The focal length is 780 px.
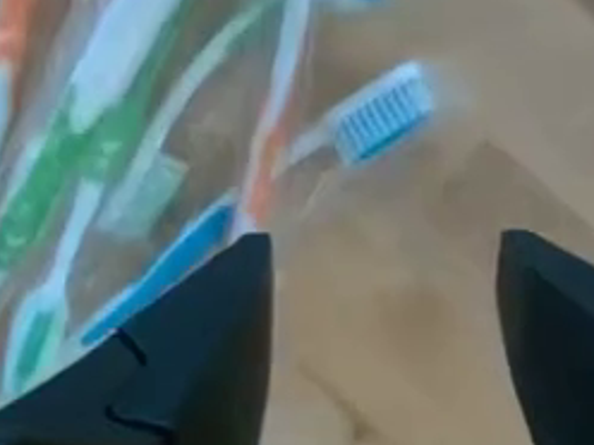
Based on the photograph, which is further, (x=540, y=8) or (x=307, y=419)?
(x=307, y=419)

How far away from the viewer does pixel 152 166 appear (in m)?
0.223

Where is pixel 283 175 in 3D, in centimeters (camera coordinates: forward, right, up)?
(22.5, -0.4, 1.4)

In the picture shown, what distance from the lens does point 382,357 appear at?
9.24 inches

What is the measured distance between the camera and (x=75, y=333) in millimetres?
236

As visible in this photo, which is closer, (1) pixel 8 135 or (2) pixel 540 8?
(2) pixel 540 8

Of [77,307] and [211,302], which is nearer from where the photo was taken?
[211,302]

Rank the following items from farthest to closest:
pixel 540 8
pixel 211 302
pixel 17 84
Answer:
pixel 17 84
pixel 540 8
pixel 211 302

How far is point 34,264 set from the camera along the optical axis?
0.233 meters

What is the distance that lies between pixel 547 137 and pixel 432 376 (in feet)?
0.254

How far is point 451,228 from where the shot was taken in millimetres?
222

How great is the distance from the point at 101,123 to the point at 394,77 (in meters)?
0.082

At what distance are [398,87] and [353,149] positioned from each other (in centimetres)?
2.1

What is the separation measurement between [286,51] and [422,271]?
0.243 ft

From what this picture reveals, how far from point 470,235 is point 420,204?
0.017 metres

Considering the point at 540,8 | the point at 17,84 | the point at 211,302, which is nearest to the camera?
the point at 211,302

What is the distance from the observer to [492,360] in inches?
9.06

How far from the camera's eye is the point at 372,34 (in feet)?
0.695

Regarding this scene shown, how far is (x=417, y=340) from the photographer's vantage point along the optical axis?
23.2 centimetres

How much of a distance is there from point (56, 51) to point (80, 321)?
0.260 feet

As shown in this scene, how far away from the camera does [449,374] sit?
0.233 m

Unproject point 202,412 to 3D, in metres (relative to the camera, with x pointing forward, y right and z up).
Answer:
(0.067, -0.008, -0.016)

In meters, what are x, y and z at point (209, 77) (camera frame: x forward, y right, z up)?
(0.216, -0.024, 0.040)
